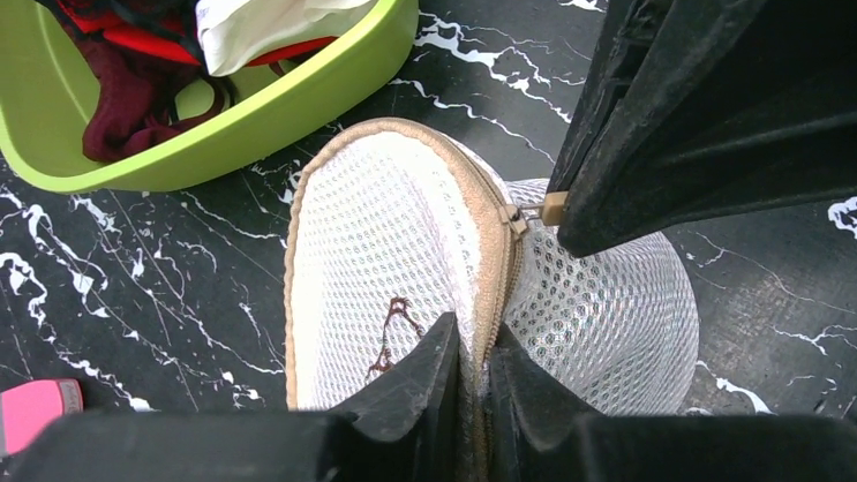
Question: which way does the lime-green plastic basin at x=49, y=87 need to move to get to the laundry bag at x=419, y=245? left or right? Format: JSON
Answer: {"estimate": "right"}

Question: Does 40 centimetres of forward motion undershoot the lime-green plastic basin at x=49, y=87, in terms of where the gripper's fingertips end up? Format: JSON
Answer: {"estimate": false}

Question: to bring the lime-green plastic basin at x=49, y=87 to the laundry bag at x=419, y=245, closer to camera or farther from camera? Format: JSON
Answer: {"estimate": "closer"}

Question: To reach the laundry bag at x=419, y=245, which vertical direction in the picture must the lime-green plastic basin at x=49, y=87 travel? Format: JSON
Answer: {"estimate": "down"}

